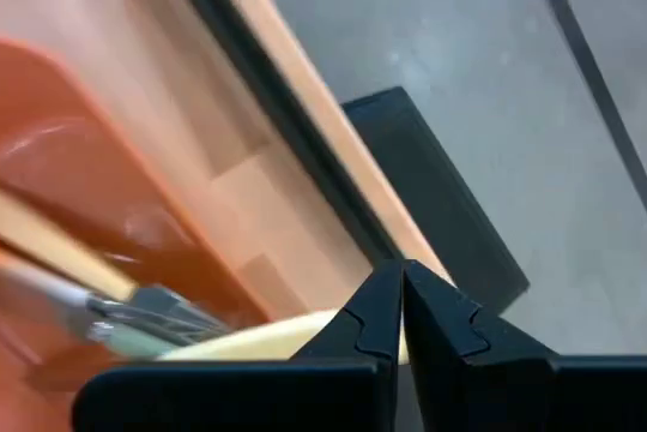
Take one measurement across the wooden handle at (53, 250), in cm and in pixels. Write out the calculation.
Physical span ≈ 1.6 cm
Edges: (46, 263), (65, 233)
Span in the image = √((65 − 46)² + (263 − 233)²) = 36 px
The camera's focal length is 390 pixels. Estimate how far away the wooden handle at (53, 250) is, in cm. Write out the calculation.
Depth = focal length × physical span ÷ span in the image = 390 × 1.6 ÷ 36 = 17.3 cm
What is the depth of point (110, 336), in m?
0.18
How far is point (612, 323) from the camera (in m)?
1.51
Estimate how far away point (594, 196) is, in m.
1.44
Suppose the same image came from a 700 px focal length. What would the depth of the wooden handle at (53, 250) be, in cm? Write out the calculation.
Depth = focal length × physical span ÷ span in the image = 700 × 1.6 ÷ 36 = 31.1 cm
